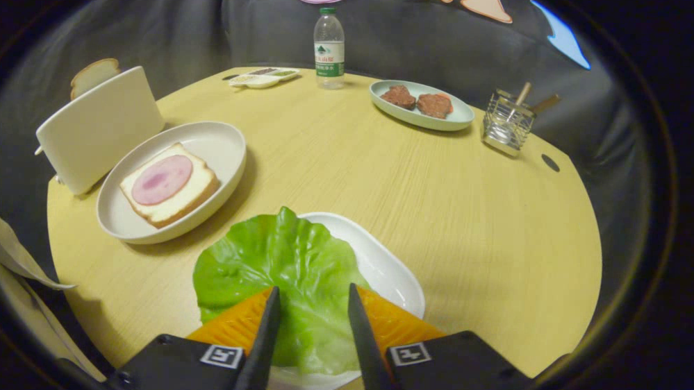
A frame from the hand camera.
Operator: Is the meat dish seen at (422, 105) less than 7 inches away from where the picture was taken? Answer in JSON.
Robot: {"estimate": false}
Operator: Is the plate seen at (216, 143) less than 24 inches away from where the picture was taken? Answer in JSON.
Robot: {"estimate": true}
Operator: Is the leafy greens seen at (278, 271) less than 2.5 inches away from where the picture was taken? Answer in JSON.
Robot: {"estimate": false}
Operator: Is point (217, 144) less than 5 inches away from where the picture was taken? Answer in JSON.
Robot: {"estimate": false}
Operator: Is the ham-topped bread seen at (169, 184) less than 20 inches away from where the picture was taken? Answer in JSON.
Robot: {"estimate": true}
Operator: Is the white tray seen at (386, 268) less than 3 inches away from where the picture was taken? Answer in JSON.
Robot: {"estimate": false}
